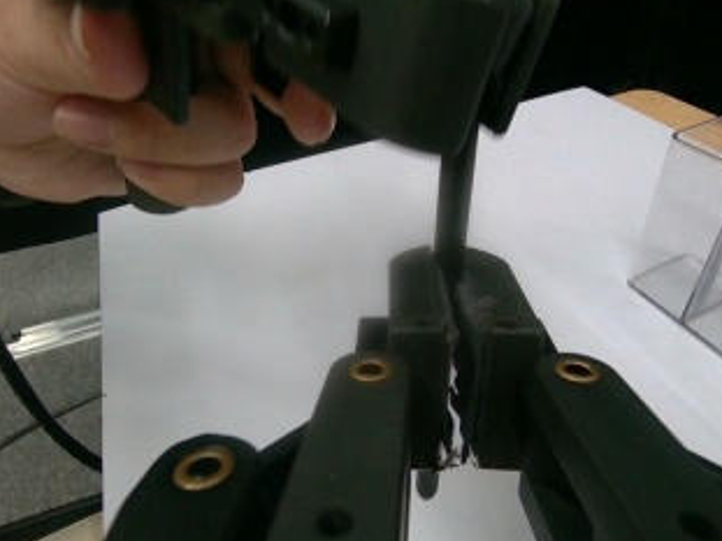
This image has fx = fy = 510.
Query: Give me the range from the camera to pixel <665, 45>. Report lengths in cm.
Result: 122.9 cm
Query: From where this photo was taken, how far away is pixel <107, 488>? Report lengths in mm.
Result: 248 mm
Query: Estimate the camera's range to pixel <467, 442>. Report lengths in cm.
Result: 8.4 cm
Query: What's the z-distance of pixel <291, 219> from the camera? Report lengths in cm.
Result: 40.1 cm
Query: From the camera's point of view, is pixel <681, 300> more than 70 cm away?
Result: No
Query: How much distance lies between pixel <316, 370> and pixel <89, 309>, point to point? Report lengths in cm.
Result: 130.2 cm
